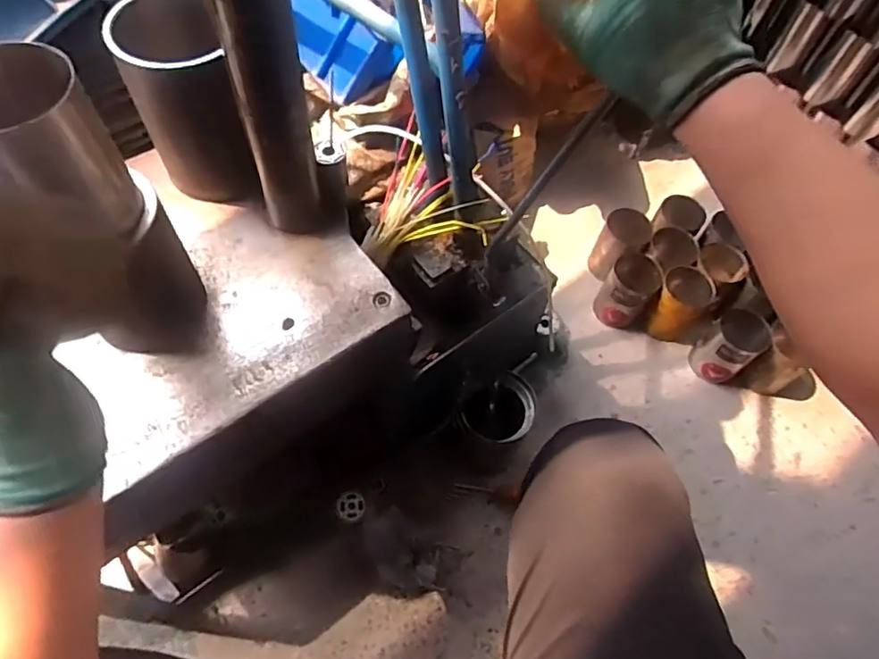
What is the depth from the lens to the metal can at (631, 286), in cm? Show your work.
Edges: (650, 258), (599, 321)
True span across the line of sight ≈ 15.6 cm
Span in the image = √((650 − 599)² + (321 − 258)²) = 81 px
Focal length ≈ 590 px
Depth = focal length × true span ÷ span in the image = 590 × 15.6 ÷ 81 = 113.6 cm
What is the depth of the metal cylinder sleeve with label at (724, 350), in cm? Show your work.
Edges: (696, 374), (761, 317)
True span across the line of sight ≈ 16.1 cm
Span in the image = √((761 − 696)² + (374 − 317)²) = 86 px
Depth = focal length × true span ÷ span in the image = 590 × 16.1 ÷ 86 = 110.5 cm
